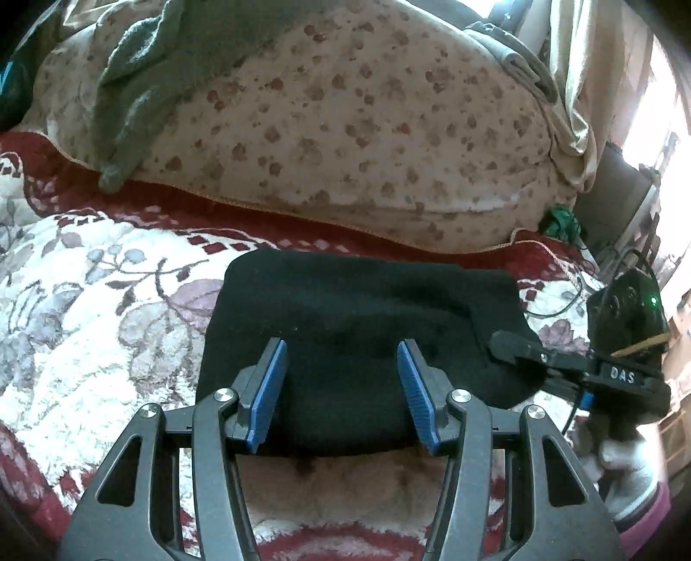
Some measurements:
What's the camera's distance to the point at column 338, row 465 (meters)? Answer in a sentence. The distance between the lens and the point at column 338, row 465 is 0.156 meters.
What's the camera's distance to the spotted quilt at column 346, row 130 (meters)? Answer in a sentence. The distance between the lens and the spotted quilt at column 346, row 130 is 0.411 meters.
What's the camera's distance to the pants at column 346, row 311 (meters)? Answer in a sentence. The distance between the lens and the pants at column 346, row 311 is 0.172 meters.
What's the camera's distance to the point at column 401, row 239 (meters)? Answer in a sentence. The distance between the lens and the point at column 401, row 239 is 0.488 meters.
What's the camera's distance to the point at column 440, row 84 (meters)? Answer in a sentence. The distance between the lens and the point at column 440, row 84 is 0.407 meters.
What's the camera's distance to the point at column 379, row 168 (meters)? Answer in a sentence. The distance between the lens and the point at column 379, row 168 is 0.435 meters.
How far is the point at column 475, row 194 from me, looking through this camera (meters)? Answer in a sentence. Relative to the camera, the point at column 475, row 194 sits at a depth of 0.500 meters.
